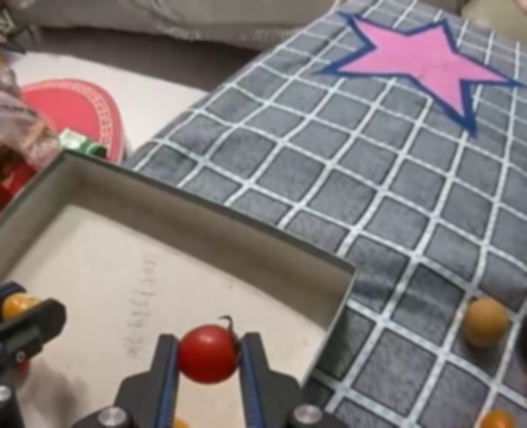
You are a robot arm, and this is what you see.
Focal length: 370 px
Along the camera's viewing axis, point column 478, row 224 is 218 millimetres out.
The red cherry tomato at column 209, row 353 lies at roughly 105 millimetres from the camera.
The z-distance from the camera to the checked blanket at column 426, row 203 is 231 millimetres.
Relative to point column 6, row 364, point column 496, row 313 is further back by 61 millimetres.
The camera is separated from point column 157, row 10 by 1179 millimetres.
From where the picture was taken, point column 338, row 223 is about 219 millimetres away.
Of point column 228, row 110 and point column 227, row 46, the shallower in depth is point column 228, row 110.
